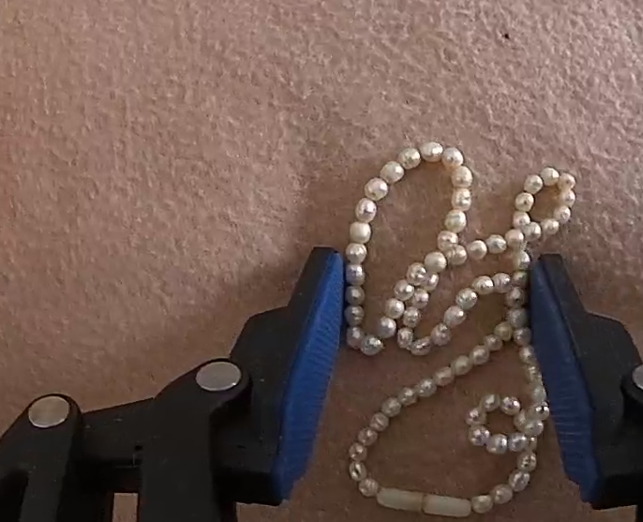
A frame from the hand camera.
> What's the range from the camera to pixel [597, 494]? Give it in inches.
2.6 in
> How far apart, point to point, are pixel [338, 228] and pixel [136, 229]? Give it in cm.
4.7 cm
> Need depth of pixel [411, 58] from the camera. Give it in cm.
12.8 cm
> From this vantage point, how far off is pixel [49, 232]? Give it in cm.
13.1 cm
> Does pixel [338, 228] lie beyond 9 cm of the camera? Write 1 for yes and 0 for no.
1
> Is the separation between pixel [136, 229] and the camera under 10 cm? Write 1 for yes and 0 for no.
0
